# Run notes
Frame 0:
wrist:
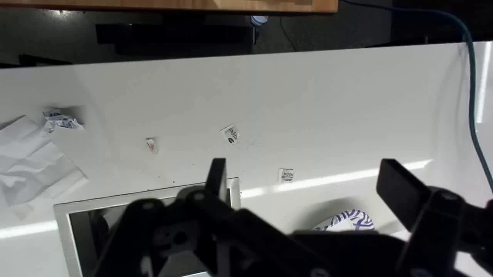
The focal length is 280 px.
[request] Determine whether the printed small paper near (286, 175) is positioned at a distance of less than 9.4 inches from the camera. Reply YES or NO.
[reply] NO
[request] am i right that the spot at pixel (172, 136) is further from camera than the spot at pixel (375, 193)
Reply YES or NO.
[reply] NO
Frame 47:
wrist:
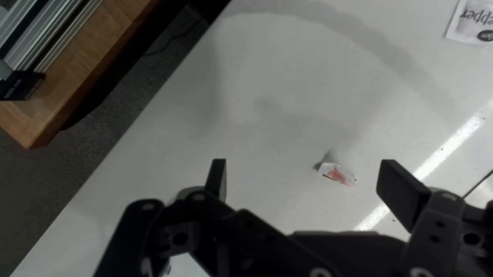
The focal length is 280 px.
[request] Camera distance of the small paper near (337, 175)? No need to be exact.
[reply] Around 8 inches
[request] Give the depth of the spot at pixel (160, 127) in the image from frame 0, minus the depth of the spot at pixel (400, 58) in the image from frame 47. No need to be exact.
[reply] 10 inches
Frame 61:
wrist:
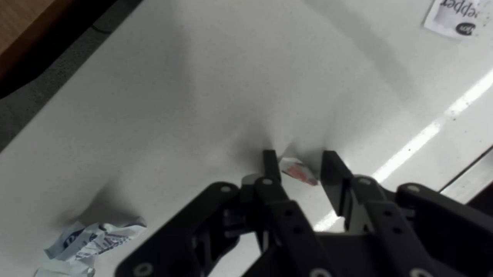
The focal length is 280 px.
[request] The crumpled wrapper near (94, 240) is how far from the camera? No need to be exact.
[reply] Around 7 inches
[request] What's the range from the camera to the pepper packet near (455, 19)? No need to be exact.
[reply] Around 6 inches
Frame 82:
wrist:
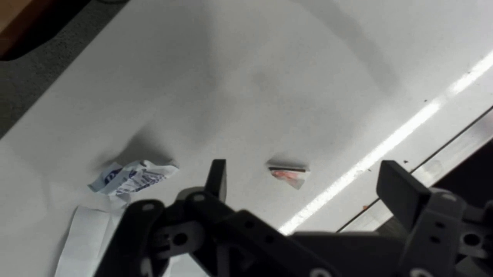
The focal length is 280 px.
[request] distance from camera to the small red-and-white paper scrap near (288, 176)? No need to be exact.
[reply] Around 8 inches
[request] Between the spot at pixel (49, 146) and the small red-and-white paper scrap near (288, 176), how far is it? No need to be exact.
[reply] Around 6 inches
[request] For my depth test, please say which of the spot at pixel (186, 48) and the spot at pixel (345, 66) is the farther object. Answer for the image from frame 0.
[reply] The spot at pixel (186, 48)
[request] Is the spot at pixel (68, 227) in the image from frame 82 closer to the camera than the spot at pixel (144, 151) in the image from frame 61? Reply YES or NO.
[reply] NO
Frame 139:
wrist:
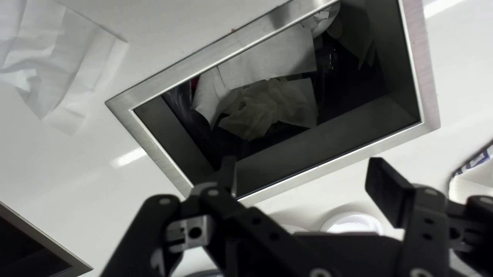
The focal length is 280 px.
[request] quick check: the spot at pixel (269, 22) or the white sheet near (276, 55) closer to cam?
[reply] The spot at pixel (269, 22)
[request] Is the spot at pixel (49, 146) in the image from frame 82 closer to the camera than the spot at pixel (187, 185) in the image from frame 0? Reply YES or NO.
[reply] YES
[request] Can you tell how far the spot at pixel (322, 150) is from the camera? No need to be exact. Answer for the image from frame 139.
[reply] Around 13 inches
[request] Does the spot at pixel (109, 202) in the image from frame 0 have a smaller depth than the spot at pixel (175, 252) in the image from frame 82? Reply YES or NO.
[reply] NO
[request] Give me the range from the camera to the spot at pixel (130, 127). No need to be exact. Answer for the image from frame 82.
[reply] Around 7 inches
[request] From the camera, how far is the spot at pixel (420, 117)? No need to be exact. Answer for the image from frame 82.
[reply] Around 7 inches
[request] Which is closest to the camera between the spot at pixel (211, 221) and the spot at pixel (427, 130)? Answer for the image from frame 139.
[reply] The spot at pixel (211, 221)
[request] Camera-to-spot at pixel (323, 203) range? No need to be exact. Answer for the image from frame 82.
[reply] Around 8 inches
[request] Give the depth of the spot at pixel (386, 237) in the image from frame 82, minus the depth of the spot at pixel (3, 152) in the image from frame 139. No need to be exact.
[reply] -8 inches
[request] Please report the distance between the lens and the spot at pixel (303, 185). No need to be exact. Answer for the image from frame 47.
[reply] Around 8 inches
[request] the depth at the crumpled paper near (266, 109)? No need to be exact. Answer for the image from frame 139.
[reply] Around 20 inches
